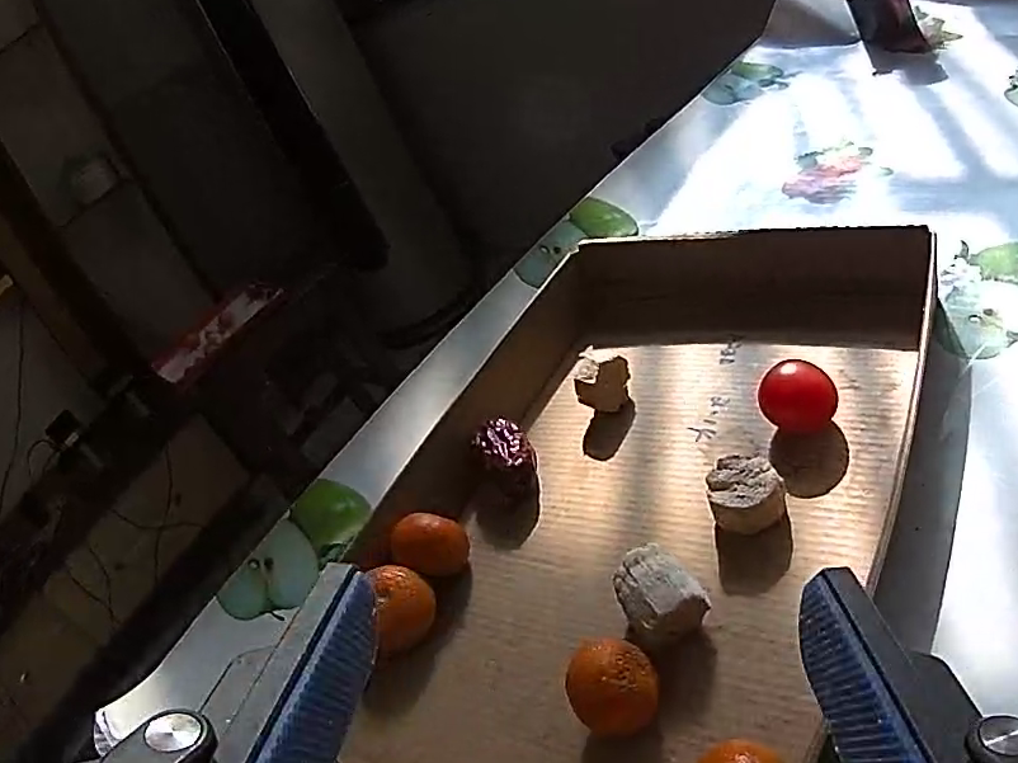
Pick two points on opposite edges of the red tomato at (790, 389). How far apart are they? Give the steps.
Actual span ≈ 3.1 cm
Endpoints: (770, 369), (825, 424)
Apparent span = √((825 - 770)² + (424 - 369)²) = 78 px
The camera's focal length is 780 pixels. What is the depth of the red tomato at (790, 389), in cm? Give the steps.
Distance from the camera = focal length · actual span / apparent span = 780 · 3.1 / 78 = 31.0 cm
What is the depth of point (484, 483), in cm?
36.9
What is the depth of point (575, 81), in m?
1.738
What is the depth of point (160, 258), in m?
1.782
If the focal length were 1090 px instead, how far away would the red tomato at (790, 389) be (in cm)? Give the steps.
Distance from the camera = focal length · actual span / apparent span = 1090 · 3.1 / 78 = 43.3 cm
